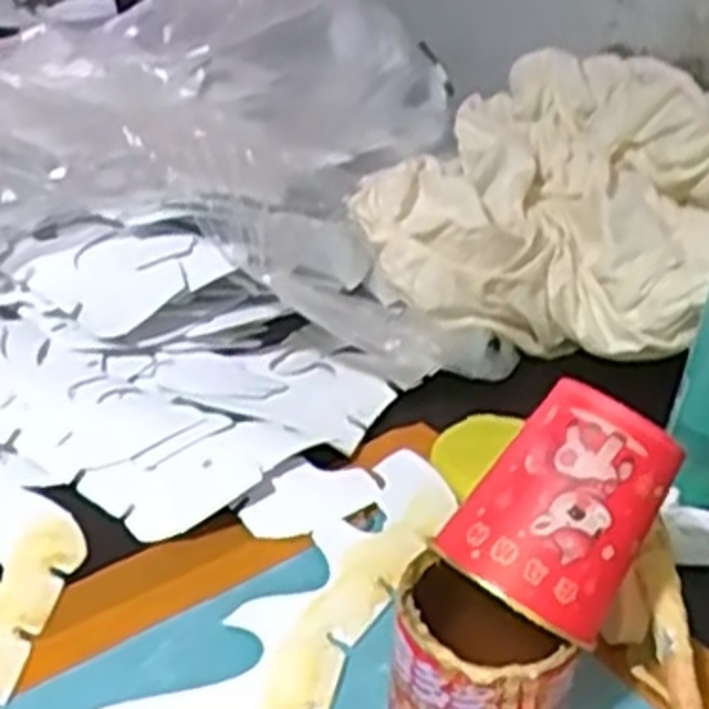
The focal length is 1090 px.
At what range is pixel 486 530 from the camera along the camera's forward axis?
35.8cm

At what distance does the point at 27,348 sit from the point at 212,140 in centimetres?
13.9

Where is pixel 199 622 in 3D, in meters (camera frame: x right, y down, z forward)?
(-0.065, 0.112, 0.449)

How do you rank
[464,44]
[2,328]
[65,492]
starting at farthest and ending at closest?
[464,44] → [2,328] → [65,492]

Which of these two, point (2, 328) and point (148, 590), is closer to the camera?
point (148, 590)

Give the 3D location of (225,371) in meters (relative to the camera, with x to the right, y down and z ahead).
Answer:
(-0.067, 0.009, 0.568)

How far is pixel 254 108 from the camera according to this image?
604mm

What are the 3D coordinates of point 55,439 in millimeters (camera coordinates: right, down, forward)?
(-142, 41, 519)

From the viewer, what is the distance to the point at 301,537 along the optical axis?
0.49m

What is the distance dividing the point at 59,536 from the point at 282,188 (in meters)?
0.20

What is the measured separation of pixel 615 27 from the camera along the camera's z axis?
2.191 ft

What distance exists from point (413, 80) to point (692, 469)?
12.38 inches

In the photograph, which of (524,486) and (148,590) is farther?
(148,590)

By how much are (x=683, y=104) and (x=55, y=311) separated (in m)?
0.36

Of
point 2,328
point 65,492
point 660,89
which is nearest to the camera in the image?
point 65,492

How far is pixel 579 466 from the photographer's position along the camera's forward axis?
35.1 cm

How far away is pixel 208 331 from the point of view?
1.838 ft

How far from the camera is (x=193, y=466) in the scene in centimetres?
49.7

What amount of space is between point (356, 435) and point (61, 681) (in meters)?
0.18

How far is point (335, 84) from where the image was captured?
673mm

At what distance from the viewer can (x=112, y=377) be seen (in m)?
0.55

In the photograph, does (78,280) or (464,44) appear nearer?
(78,280)

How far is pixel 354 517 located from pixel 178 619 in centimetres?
9.3
